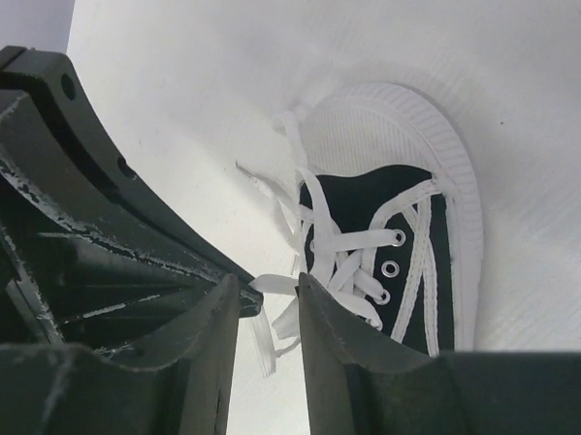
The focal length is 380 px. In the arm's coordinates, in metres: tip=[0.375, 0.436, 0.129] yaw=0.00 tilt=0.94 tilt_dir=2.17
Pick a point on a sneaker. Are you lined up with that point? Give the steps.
Sneaker: at (388, 212)
Where the gripper would land, going straight down: (338, 257)
Gap right in the image ~ 0.022 m
Gap up in the image ~ 0.024 m
Image right, in the arm's axes = (cos(yaw), sin(yaw)) = (cos(0.00), sin(0.00)) = (1.000, 0.000)
Image up, in the arm's axes = (-sin(yaw), cos(yaw)) = (0.000, 1.000)
Move = gap right * image right + gap up * image up = 0.022 * (1.000, 0.000) + 0.024 * (0.000, 1.000) = (0.022, 0.024) m
Goal = tip + move = (0.375, 0.436) + (0.022, 0.024) = (0.397, 0.460) m
Length of the move = sqrt(0.022**2 + 0.024**2) = 0.033 m
Lined up (within 0.02 m)? 0.033 >= 0.02, so no
